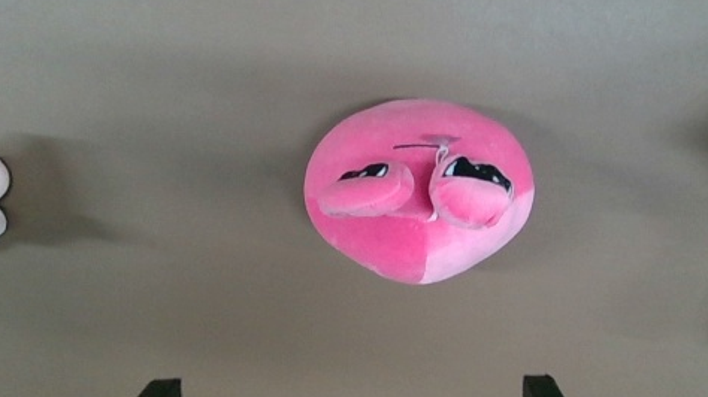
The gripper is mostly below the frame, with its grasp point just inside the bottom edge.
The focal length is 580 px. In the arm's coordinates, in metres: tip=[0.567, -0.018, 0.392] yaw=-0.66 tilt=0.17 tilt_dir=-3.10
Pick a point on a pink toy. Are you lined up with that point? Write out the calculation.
Pink toy: pixel (420, 185)
Spot straight below the gripper: (415, 191)
Error right in the image: about 0.002 m
Error up in the image: about -0.001 m
Image right, in the arm's axes = (cos(yaw), sin(yaw)) = (cos(-0.66), sin(-0.66)) = (0.790, -0.613)
Image up, in the arm's axes = (-sin(yaw), cos(yaw)) = (0.613, 0.790)
Move = error right * image right + error up * image up = 0.002 * (0.790, -0.613) + (-0.001) * (0.613, 0.790) = (0.001, -0.002) m
Goal = tip + move = (0.567, -0.018) + (0.001, -0.002) = (0.568, -0.020) m
Distance to move = sqrt(0.001^2 + (-0.002)^2) = 0.002 m
Lined up (within 0.02 m)? 0.002 < 0.02, so yes
